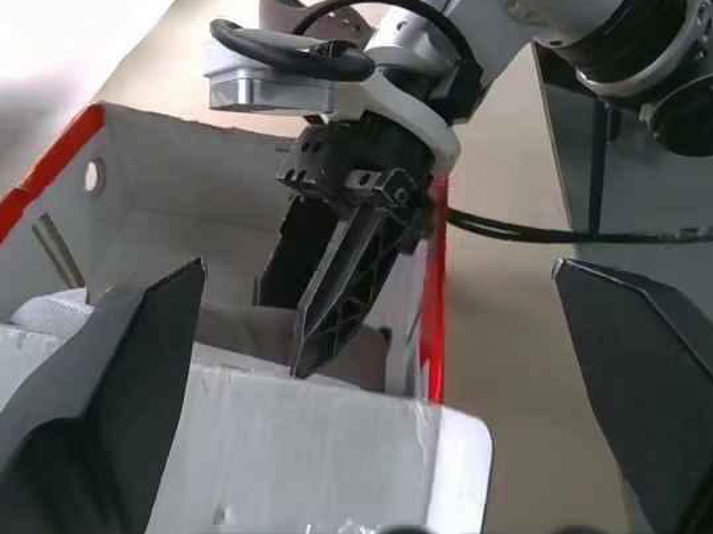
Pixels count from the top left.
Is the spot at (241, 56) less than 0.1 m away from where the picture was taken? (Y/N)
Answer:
N
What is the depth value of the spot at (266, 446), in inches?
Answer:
7.4 in
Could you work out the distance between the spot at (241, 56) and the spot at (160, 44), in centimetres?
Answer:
36.5 cm
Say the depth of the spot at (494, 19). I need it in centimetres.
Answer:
22.5 cm
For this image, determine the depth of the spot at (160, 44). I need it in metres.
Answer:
0.472 m
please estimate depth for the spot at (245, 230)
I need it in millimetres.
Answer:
325 mm
